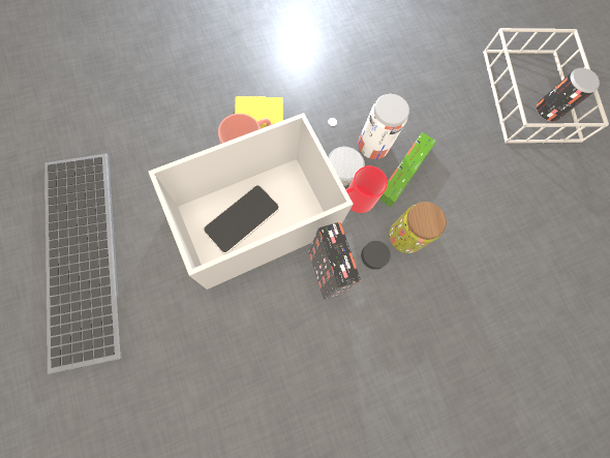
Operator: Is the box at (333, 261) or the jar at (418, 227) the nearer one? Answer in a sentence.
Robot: When the box at (333, 261) and the jar at (418, 227) are compared by distance to the camera, the closer is the box.
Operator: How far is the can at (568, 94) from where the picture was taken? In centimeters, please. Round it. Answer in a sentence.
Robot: The can at (568, 94) appears at a camera distance of 86 cm.
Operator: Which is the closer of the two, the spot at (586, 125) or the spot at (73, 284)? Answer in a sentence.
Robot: Measured from the camera, the closer of the spot at (586, 125) and the spot at (73, 284) is the spot at (73, 284).
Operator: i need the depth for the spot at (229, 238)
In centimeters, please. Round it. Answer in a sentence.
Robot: The distance between the lens and the spot at (229, 238) is 78 cm.
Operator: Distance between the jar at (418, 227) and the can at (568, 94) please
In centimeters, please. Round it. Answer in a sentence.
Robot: The can at (568, 94) lies at a distance from the jar at (418, 227) of about 51 cm.
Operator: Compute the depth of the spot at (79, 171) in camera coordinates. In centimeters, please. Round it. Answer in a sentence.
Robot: From where the picture was taken, the spot at (79, 171) is about 79 cm away.
